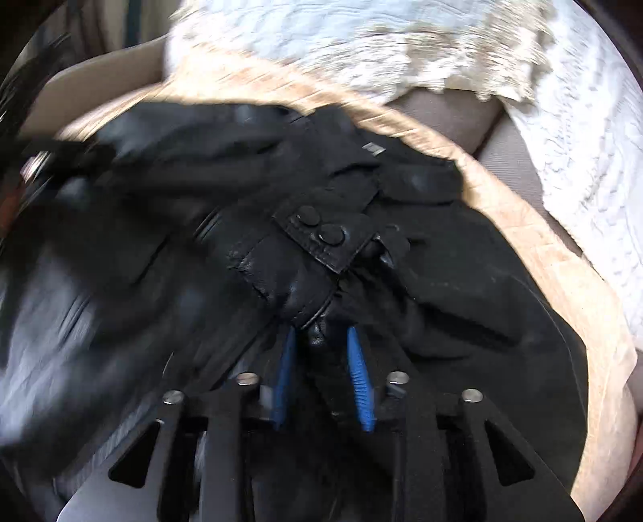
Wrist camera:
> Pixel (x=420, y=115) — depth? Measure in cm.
24.7 cm
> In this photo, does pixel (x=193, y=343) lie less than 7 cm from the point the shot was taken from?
no
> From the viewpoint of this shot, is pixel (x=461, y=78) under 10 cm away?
no
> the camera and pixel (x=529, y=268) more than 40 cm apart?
no
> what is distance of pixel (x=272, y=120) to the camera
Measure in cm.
22.3 cm
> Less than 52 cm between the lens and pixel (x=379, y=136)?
yes
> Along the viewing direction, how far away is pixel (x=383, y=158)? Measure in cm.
22.9 cm
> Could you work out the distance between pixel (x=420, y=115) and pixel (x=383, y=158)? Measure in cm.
10.2 cm
